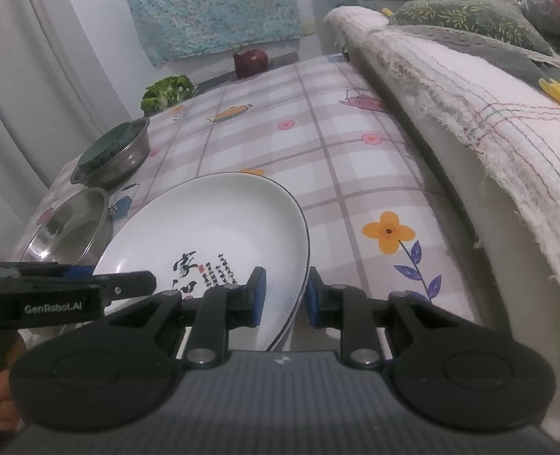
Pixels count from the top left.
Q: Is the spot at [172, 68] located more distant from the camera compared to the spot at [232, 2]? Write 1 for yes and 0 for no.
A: 1
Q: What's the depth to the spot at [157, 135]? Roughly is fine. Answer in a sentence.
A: The spot at [157, 135] sits about 18 inches away.
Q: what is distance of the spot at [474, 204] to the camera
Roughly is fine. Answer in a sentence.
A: It's roughly 6 inches from the lens.
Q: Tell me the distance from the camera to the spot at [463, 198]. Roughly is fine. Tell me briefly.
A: Depth: 7 inches.
